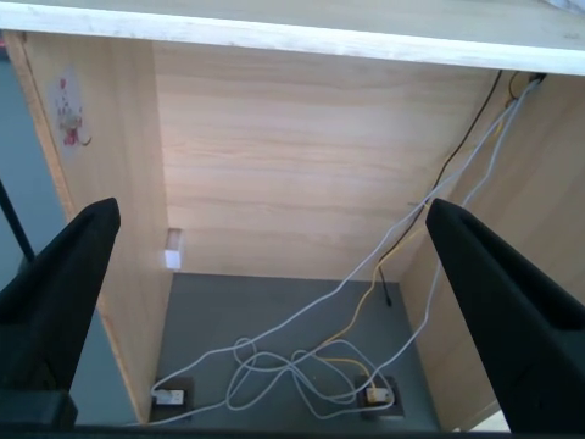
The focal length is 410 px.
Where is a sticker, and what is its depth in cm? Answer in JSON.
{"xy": [65, 99], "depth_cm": 38.6}
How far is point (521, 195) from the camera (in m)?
0.866
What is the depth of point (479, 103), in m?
0.912
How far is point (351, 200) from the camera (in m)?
1.130
